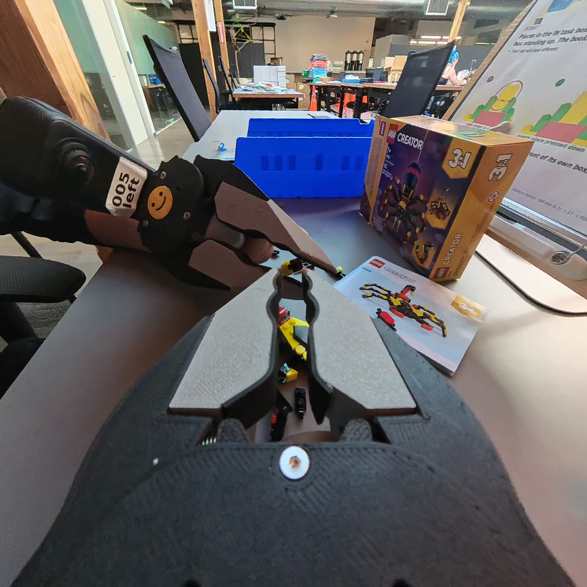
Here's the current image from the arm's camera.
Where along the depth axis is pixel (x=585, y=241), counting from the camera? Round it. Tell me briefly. The distance from the camera to pixel (x=585, y=241) is 20 centimetres.
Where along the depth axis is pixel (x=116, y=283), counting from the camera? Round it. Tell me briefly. The distance from the camera to pixel (x=116, y=283) is 28 centimetres.
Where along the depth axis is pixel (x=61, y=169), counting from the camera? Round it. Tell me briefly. The distance from the camera to pixel (x=61, y=169) is 13 centimetres.
